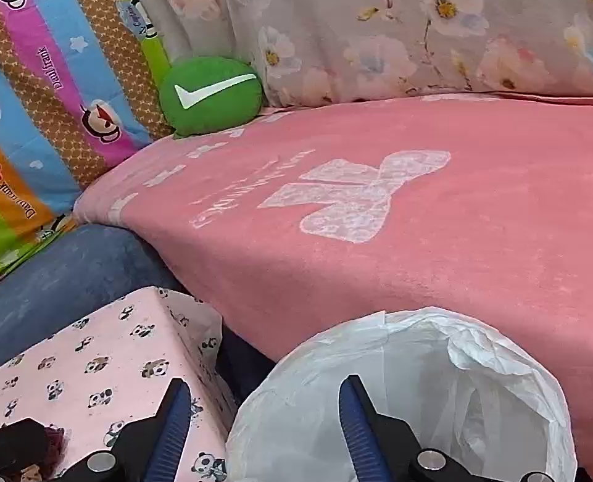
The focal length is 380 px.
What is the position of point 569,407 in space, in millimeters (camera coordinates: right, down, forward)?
(245, 133, 249)

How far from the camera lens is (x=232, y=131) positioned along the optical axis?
1.091 m

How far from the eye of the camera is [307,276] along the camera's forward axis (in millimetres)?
437

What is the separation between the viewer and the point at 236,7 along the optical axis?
1056mm

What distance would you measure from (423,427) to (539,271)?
0.708 ft

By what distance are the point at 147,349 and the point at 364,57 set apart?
35.52 inches

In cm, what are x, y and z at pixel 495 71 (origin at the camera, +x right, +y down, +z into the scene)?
(46.8, -41.1, 74.9)

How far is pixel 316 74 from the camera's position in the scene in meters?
1.098

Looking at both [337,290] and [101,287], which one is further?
[101,287]

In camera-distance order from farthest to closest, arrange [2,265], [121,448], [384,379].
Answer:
[2,265] → [384,379] → [121,448]

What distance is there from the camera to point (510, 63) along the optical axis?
2.323ft

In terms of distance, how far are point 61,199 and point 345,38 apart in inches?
37.67

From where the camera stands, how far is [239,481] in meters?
0.233

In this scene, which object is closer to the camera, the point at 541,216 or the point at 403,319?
the point at 403,319

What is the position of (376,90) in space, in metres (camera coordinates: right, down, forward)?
(0.227, -0.427, 1.007)

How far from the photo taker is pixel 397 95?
0.979 meters

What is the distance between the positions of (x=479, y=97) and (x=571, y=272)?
638 mm

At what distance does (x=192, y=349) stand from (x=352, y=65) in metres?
0.866

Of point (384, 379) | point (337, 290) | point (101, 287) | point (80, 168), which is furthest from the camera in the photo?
point (80, 168)

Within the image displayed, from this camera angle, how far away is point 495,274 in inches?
12.62

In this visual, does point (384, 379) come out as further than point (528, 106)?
No

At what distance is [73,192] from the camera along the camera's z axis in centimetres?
105.9

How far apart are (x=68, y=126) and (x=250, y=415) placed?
1.081 m
